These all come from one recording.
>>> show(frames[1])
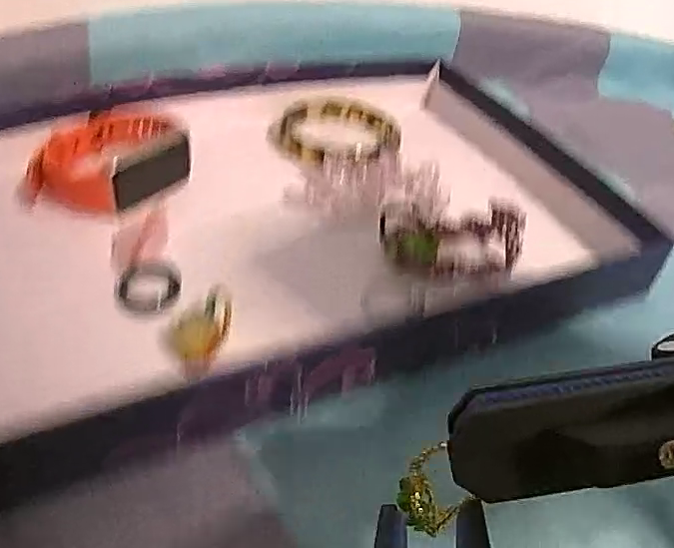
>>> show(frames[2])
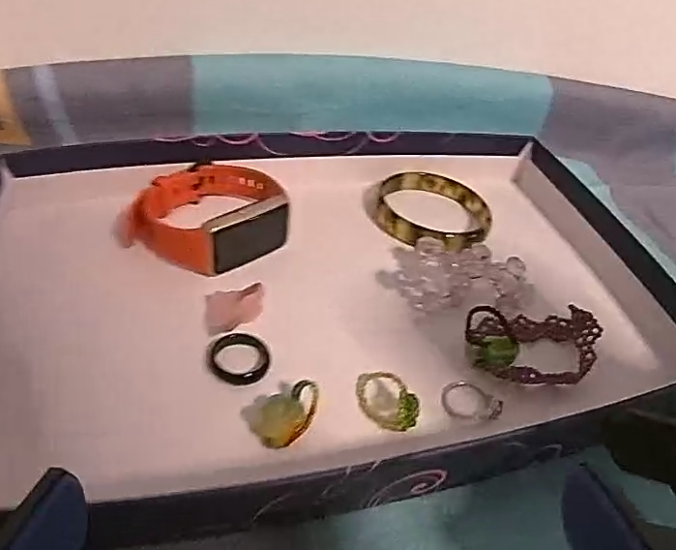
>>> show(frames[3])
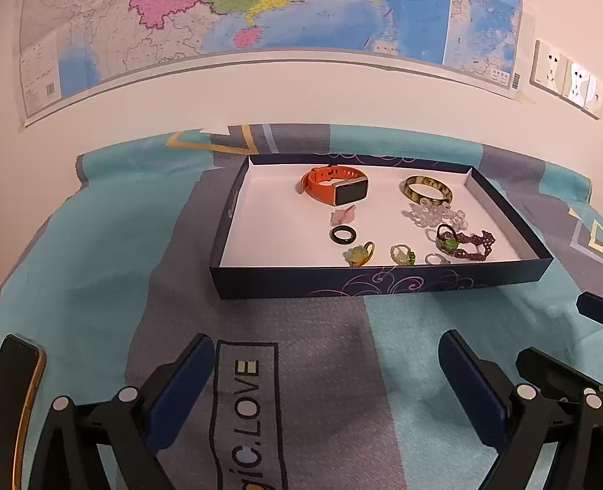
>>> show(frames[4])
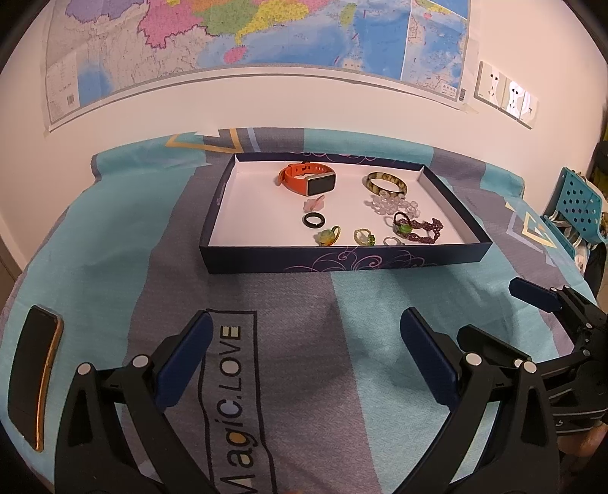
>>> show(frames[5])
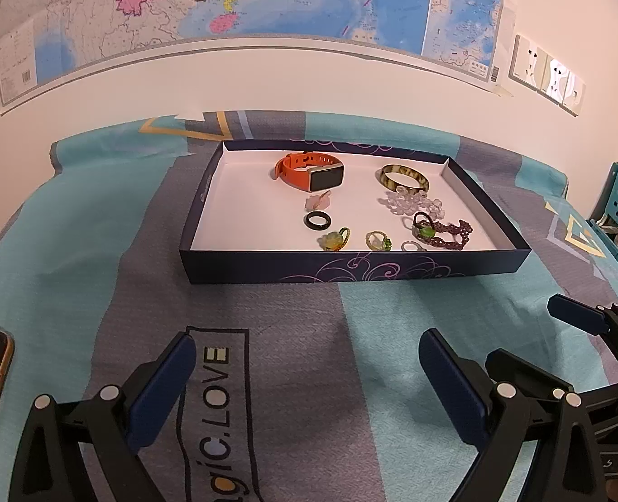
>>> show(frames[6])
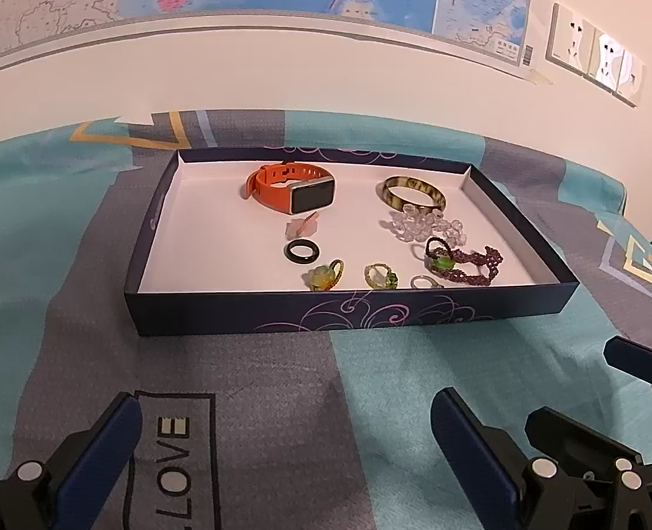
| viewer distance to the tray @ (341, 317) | 0.190 m |
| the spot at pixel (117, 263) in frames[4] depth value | 0.177 m |
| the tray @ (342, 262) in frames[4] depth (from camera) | 0.191 m |
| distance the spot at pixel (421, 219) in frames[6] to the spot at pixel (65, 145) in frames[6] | 0.378 m |
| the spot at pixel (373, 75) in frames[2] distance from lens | 0.361 m |
